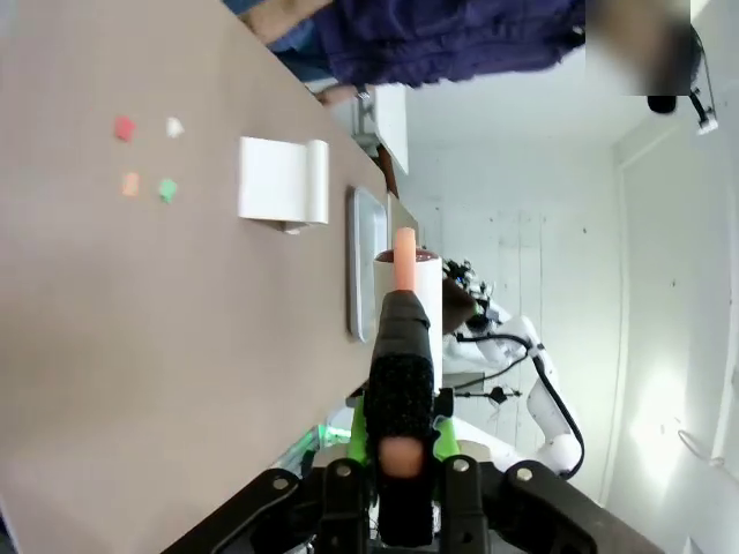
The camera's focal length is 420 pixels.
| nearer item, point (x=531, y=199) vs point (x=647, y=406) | Point (x=647, y=406). |
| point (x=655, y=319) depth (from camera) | 2.8 m. |
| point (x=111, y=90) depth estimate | 0.3 m. |
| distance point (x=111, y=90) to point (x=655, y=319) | 3.6 m. |
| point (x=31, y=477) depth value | 0.2 m. |
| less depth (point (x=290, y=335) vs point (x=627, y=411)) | Point (x=290, y=335). |
